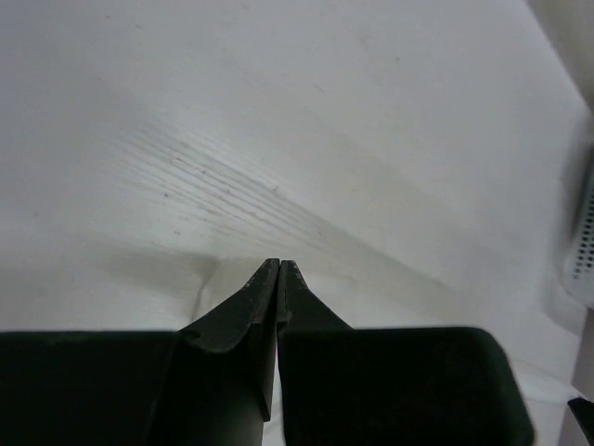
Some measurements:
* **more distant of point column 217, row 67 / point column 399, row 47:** point column 399, row 47
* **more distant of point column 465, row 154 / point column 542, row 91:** point column 542, row 91
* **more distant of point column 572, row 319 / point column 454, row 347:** point column 572, row 319
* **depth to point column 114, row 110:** 204 mm
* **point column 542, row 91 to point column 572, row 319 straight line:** 394 mm
